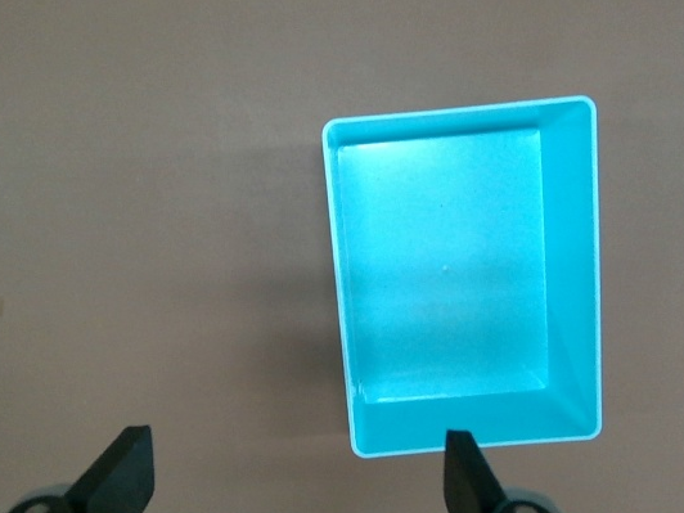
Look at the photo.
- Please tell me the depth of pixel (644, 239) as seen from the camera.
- It's 55.2 centimeters away.
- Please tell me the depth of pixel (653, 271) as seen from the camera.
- It's 55.6 centimeters away.
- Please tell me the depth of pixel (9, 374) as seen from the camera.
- It's 57.6 centimeters away.
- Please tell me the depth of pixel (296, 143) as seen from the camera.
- It's 54.1 centimeters away.
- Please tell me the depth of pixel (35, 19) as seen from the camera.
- It's 52.6 centimeters away.
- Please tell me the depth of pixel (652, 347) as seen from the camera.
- It's 56.7 centimeters away.
